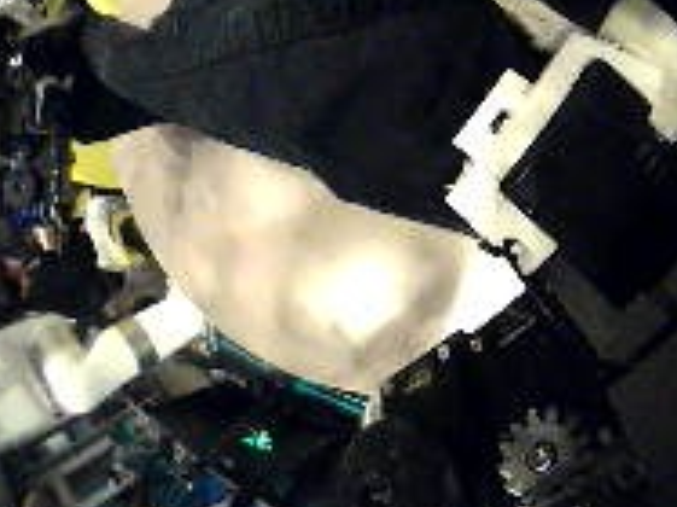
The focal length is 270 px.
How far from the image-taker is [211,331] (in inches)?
21.36

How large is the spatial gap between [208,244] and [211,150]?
0.420 feet

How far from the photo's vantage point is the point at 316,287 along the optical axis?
0.976 feet

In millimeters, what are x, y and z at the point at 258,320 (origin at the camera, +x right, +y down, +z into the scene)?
(-104, 91, 363)

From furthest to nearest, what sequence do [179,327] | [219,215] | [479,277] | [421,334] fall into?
1. [179,327]
2. [219,215]
3. [421,334]
4. [479,277]

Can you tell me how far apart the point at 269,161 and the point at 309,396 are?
1.393 ft

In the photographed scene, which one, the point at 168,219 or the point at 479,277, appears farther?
the point at 168,219

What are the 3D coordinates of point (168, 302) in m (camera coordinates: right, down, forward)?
(-0.335, 0.112, 0.508)

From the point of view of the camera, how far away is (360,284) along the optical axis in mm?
272

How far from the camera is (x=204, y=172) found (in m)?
0.31

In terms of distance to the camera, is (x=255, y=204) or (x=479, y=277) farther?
(x=255, y=204)

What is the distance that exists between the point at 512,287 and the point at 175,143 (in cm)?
42.7

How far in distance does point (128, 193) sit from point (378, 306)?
484mm

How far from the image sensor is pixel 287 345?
0.35m

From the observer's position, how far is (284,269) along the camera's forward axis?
30.9 centimetres

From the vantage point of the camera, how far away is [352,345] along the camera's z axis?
0.31 metres

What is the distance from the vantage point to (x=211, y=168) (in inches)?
12.02

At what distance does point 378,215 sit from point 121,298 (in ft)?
5.02

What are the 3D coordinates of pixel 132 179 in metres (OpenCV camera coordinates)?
(-0.375, -0.110, 0.413)

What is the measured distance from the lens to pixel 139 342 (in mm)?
423

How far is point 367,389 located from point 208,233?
0.913ft

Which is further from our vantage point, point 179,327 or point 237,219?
point 179,327

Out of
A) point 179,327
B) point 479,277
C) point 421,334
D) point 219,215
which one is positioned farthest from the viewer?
point 179,327
